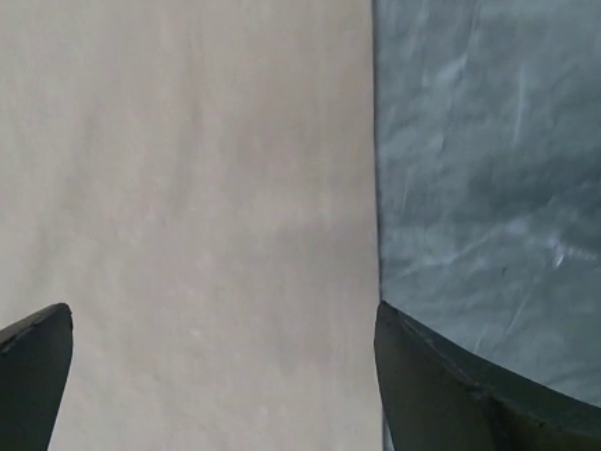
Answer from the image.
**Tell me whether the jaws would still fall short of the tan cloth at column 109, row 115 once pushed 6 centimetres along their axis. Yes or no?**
yes

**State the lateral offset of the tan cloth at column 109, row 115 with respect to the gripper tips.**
left: 5.2 centimetres

